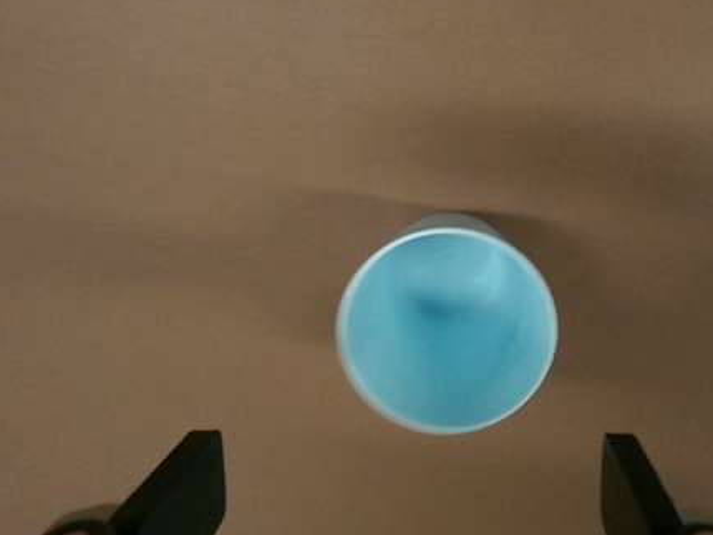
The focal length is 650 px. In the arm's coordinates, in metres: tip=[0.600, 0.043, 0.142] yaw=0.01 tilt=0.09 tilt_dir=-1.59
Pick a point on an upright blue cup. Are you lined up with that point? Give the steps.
Upright blue cup: at (448, 332)
Where the gripper would land: (432, 302)
Gap right in the image: about 0.007 m
Gap up in the image: about -0.012 m
Image right, in the arm's axes = (cos(yaw), sin(yaw)) = (cos(0.01), sin(0.01)) = (1.000, 0.010)
Image up, in the arm's axes = (-sin(yaw), cos(yaw)) = (-0.010, 1.000)
Move = gap right * image right + gap up * image up = 0.007 * (1.000, 0.010) + (-0.012) * (-0.010, 1.000) = (0.007, -0.012) m
Goal = tip + move = (0.600, 0.043) + (0.007, -0.012) = (0.607, 0.031) m
Distance to move = sqrt(0.007^2 + (-0.012)^2) = 0.014 m
Lined up (within 0.02 m)? 0.014 < 0.02, so yes
